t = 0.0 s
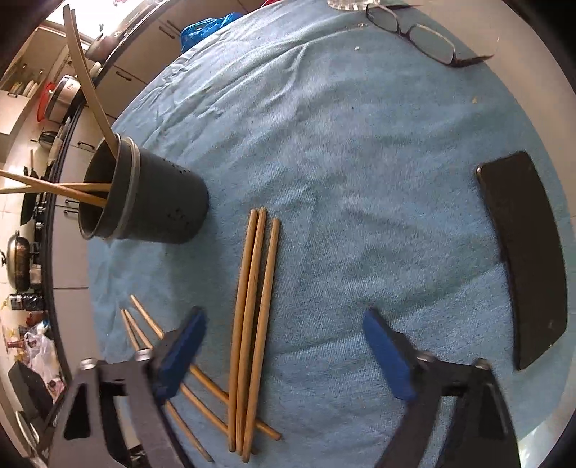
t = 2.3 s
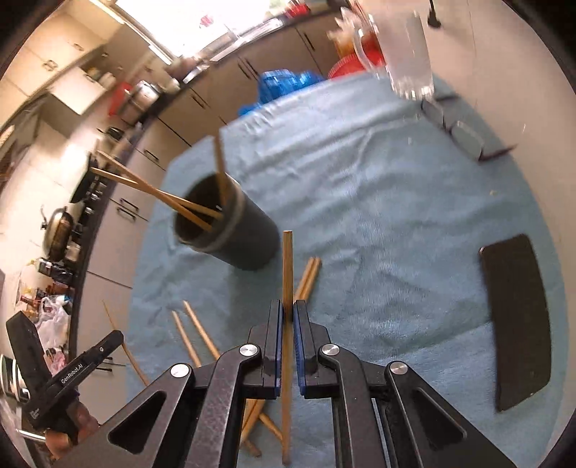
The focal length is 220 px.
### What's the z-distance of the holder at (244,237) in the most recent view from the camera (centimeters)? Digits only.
21.6

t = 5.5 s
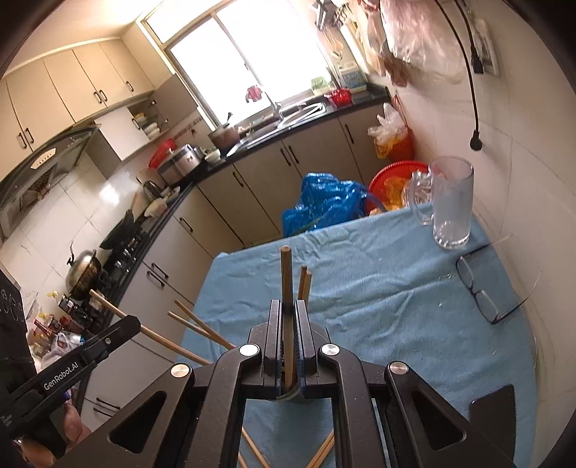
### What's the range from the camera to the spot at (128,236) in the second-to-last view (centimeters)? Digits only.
93.3

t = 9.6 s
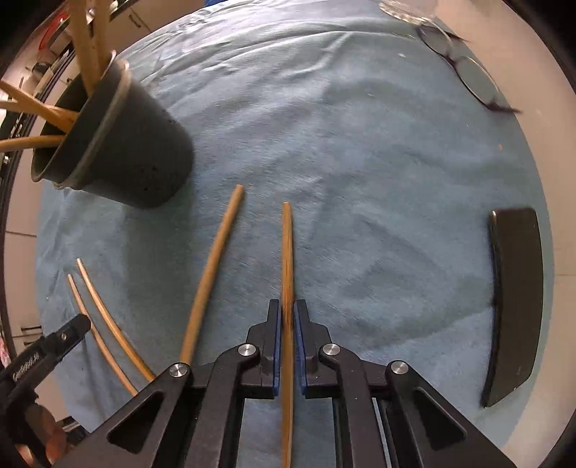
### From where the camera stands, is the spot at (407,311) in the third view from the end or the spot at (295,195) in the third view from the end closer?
spot at (407,311) in the third view from the end

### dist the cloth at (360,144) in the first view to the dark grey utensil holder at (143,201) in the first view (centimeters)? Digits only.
16.1

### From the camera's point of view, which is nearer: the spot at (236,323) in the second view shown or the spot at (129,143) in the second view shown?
spot at (236,323) in the second view shown

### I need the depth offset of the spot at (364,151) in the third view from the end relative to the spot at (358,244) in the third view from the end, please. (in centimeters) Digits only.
3.8

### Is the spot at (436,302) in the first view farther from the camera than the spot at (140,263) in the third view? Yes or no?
No

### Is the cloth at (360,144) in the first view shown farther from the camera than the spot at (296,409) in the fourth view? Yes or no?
Yes

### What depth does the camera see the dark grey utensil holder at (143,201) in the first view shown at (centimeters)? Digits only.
12.8

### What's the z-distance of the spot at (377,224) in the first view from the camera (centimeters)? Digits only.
13.8

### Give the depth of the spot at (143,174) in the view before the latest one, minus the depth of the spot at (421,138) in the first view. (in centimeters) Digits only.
148.2

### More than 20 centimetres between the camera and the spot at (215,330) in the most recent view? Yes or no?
No

